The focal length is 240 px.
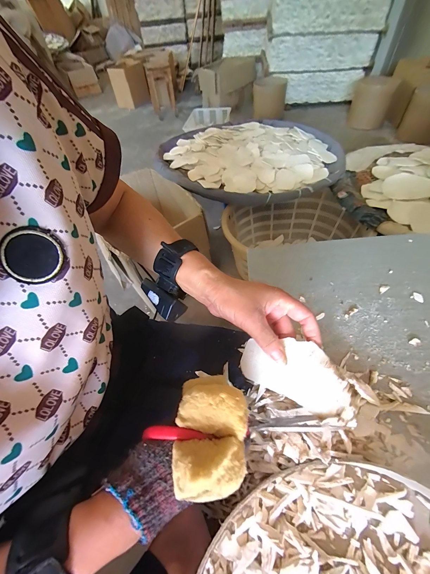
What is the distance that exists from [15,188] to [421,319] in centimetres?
49.3

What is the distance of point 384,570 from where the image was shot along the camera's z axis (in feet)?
0.706

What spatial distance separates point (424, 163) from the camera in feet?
3.031

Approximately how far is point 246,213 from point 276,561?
1133 mm

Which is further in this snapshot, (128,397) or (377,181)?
(377,181)

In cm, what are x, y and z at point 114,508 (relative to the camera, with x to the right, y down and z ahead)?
(-7.4, 16.2, 17.6)

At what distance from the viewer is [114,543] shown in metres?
0.170

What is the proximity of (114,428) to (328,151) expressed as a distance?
1.367 m

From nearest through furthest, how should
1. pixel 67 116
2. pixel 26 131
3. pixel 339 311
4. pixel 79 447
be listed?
pixel 26 131 → pixel 67 116 → pixel 79 447 → pixel 339 311

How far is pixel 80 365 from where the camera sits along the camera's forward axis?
0.183m

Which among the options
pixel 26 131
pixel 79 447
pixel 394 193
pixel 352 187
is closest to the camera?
pixel 26 131

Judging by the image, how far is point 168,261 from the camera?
293 mm

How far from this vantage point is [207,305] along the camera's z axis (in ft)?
0.950

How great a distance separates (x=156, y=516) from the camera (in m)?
0.183

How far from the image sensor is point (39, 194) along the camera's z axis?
0.151m

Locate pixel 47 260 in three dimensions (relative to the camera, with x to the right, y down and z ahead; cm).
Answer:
(-11.2, -1.8, 16.0)

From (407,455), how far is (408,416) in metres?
0.044

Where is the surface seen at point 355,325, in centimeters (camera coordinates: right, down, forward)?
(21.6, 6.0, 36.8)

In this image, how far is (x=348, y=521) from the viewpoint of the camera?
237 mm

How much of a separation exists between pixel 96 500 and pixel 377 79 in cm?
300.1

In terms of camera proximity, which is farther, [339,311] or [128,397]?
[339,311]

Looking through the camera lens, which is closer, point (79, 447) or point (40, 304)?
point (40, 304)

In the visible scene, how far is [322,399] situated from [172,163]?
1.227 metres
